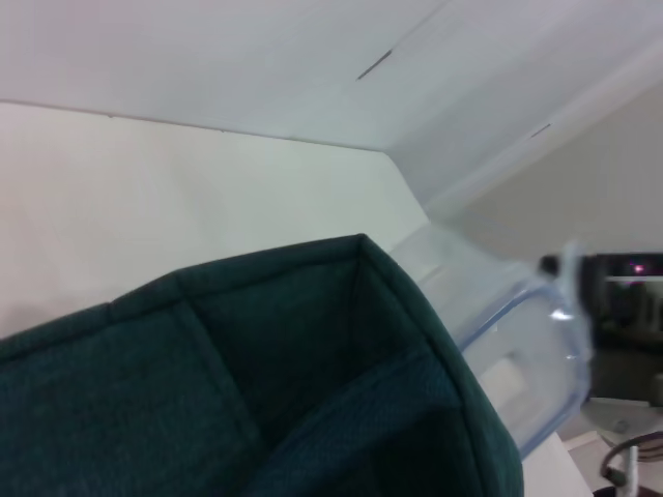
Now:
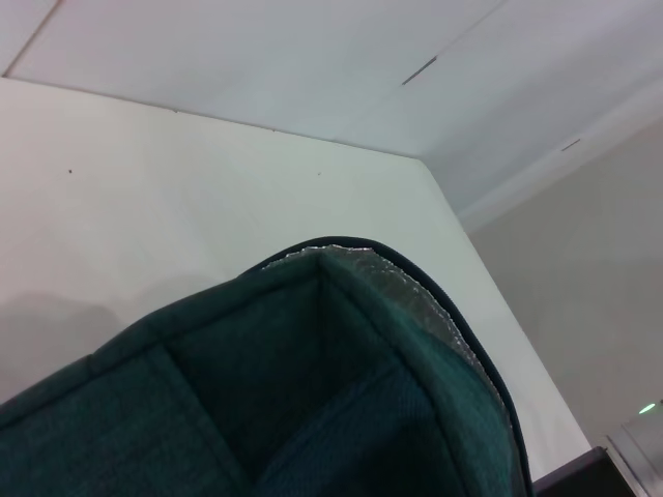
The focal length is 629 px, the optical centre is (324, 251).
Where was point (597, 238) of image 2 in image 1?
[569, 223]
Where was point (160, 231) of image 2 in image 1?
[90, 251]
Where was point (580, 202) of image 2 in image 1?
[552, 187]
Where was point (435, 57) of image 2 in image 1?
[390, 51]
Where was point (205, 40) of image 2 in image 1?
[134, 43]
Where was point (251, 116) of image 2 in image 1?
[196, 118]
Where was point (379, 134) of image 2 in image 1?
[339, 129]
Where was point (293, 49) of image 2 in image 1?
[235, 48]
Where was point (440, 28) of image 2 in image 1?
[393, 21]
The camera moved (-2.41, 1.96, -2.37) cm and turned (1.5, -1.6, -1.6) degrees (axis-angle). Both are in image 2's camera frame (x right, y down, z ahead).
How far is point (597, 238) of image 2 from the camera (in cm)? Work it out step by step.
Match in image 1: (569, 223)
Lens distortion: small
Corrected for the turn = (569, 223) rotated by (-1.5, 1.6, 1.6) degrees = (590, 246)
Shift in y = 246 - 238 = 8 px, too small to triangulate
Depth: about 138.0 cm
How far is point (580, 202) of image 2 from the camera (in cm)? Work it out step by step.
Match in image 1: (552, 187)
Lens distortion: small
Corrected for the turn = (552, 187) rotated by (-1.5, 1.6, 1.6) degrees = (573, 210)
Shift in y = 210 - 202 = 8 px, too small to triangulate
Depth: about 139.4 cm
